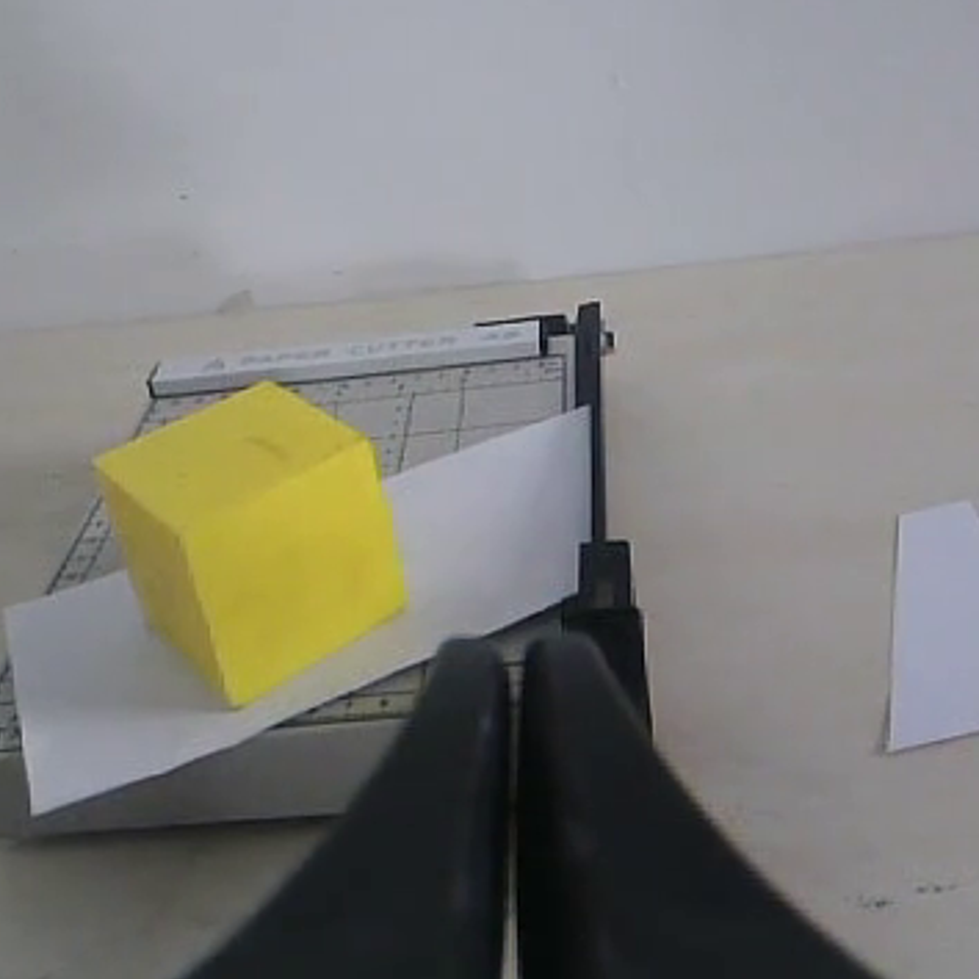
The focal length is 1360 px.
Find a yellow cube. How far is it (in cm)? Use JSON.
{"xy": [253, 510], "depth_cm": 36.7}
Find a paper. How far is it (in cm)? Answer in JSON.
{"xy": [977, 659], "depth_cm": 40.9}
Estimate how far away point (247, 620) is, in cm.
37.5
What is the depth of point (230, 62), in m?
0.639
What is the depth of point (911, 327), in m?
0.592
